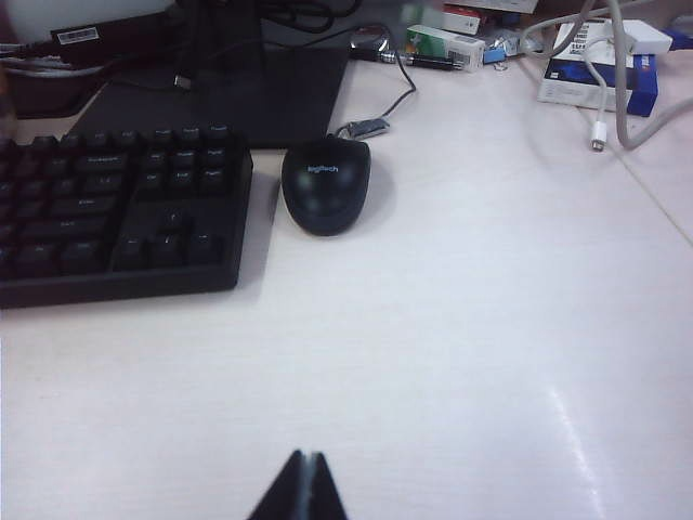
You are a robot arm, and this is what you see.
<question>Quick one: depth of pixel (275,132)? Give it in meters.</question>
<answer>Approx. 0.412 m</answer>
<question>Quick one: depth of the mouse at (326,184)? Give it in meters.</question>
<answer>Approx. 0.313 m</answer>
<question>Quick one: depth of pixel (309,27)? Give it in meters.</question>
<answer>Approx. 0.531 m</answer>
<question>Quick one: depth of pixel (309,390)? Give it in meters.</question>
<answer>Approx. 0.234 m</answer>
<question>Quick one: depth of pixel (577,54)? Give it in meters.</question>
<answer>Approx. 0.483 m</answer>
